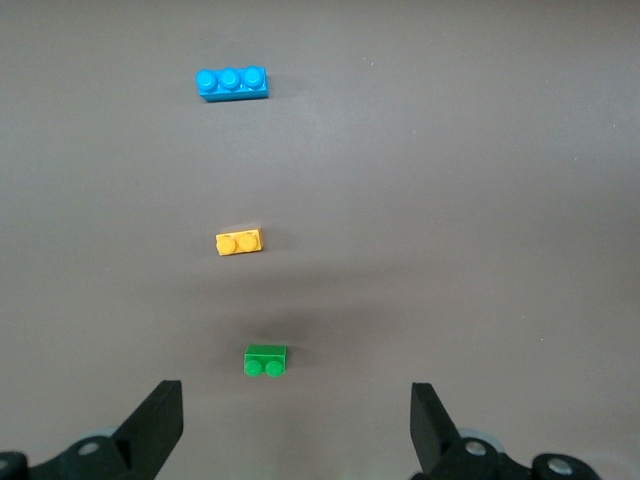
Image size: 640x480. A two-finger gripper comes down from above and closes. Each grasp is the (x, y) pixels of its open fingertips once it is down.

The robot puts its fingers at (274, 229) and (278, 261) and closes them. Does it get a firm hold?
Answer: No

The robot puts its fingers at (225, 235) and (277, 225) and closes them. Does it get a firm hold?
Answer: No

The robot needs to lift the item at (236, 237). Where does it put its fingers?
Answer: [[239, 224], [244, 256]]

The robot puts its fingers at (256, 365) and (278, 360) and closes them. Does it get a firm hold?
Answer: No

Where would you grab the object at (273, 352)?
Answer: [[240, 349], [291, 363]]

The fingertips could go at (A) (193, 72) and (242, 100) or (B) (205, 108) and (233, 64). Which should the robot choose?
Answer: B

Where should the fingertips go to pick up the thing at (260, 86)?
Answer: [[232, 65], [236, 104]]

